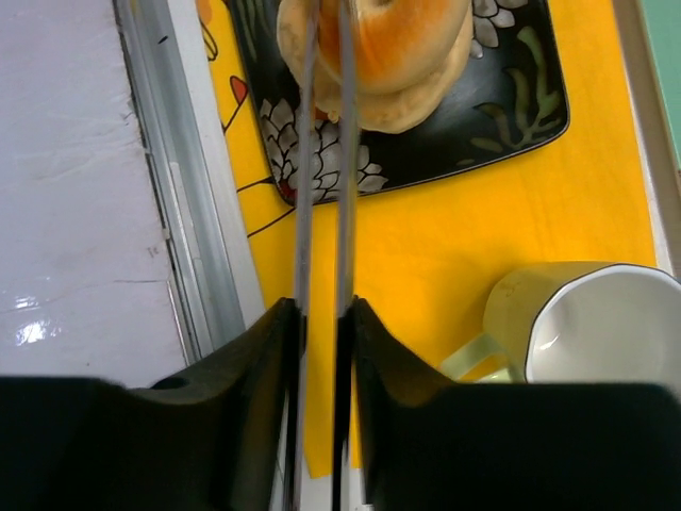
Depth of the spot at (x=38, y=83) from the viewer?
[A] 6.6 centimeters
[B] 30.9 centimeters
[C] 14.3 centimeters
[B]
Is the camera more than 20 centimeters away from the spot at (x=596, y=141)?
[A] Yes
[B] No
[A]
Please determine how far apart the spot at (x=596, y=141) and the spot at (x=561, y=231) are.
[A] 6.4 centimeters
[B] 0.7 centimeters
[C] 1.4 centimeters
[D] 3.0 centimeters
[A]
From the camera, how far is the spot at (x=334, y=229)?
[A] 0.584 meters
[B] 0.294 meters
[B]
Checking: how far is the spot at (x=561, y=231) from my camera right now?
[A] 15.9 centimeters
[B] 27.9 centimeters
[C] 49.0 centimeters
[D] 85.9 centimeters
[B]
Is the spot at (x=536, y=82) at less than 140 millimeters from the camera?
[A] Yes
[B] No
[B]
